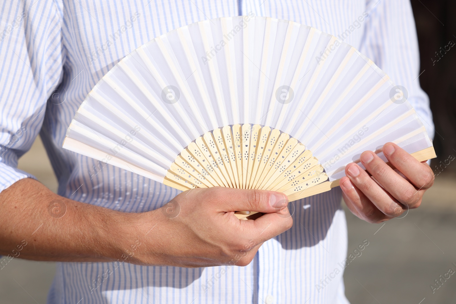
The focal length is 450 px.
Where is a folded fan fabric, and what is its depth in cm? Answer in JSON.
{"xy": [246, 103], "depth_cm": 48.5}
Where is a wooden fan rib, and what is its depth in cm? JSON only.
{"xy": [335, 183], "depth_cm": 50.3}
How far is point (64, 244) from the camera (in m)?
0.481
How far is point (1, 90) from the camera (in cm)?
47.8
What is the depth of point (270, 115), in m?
0.492
